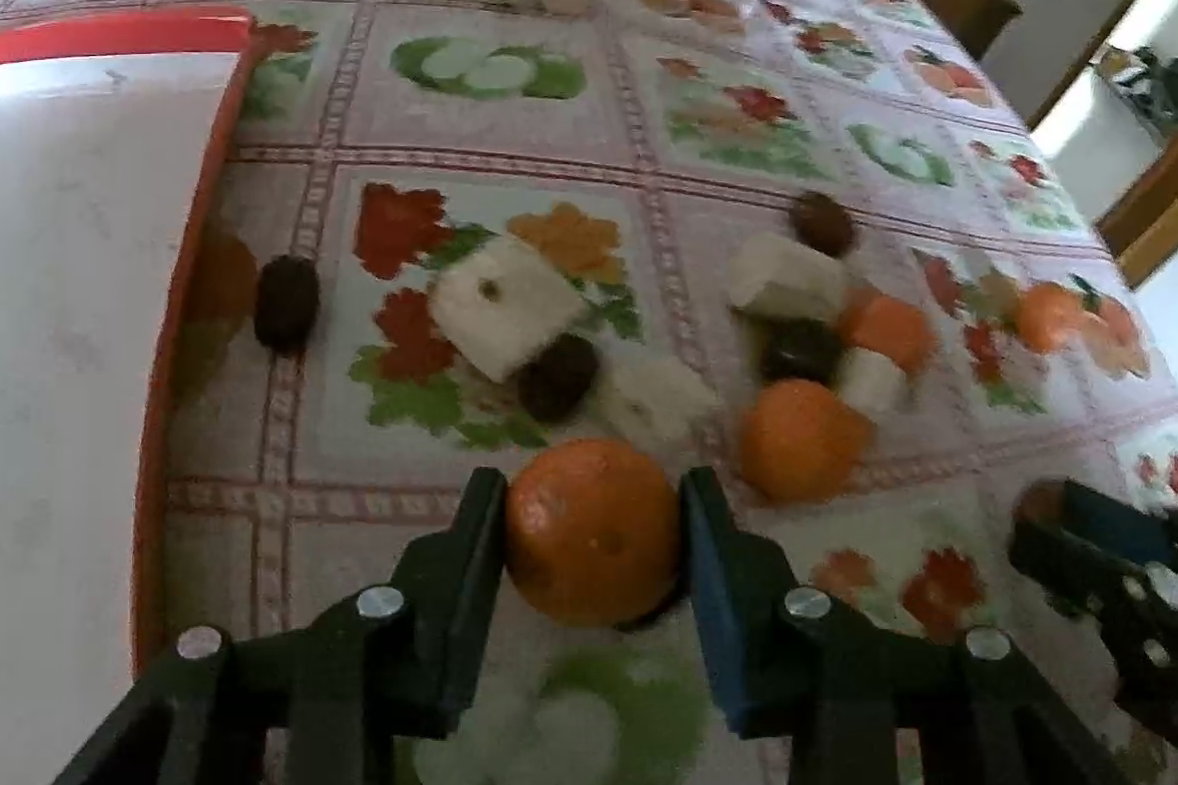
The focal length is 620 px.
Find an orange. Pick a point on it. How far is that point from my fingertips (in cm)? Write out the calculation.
Where the fingertips would meet: at (589, 486), depth ≈ 13.1 cm
Orange: at (591, 514), depth ≈ 10.1 cm
Forward = object depth - fingertip depth = 10.1 - 13.1 = -3.0 cm
Right of the fingertips ≈ 0.0 cm
Down from the fingertips ≈ -0.3 cm
Total distance = √(forward² + right² + down²) = √((-3.0)² + 0.0² + (-0.3)²) = 3.0 cm
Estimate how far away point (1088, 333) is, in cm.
27.9
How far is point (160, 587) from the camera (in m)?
0.11
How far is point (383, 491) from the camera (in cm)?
14.2
